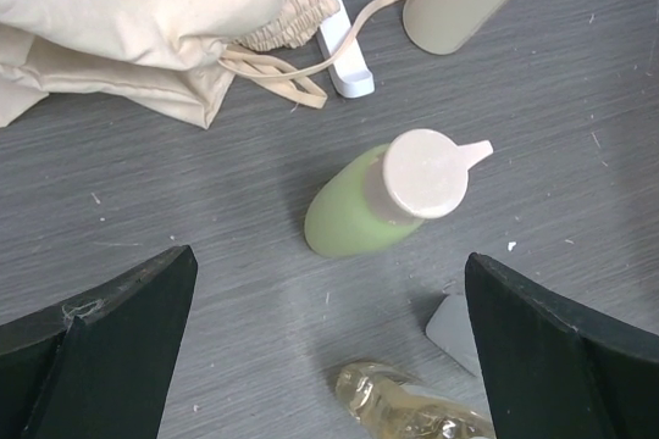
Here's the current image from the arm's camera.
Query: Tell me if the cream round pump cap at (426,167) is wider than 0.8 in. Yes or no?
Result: yes
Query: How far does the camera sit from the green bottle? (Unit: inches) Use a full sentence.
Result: The depth at the green bottle is 9.7 in.
